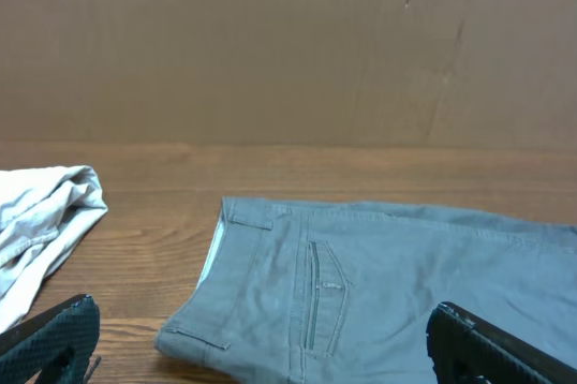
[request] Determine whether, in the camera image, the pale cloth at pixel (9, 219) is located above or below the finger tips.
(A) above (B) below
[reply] (A)
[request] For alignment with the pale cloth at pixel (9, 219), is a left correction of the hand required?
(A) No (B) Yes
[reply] (B)
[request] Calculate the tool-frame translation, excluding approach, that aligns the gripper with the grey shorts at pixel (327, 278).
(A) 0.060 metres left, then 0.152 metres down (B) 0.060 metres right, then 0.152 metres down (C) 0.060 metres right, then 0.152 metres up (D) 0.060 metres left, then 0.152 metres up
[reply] (B)
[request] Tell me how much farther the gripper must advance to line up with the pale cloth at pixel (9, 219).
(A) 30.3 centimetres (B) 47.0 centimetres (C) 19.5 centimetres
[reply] (C)
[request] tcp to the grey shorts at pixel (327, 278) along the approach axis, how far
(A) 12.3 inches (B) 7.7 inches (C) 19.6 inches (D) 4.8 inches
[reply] (B)
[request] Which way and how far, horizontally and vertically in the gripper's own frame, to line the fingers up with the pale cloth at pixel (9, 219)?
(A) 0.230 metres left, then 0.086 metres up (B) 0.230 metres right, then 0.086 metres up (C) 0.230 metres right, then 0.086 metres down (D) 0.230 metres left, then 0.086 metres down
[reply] (D)
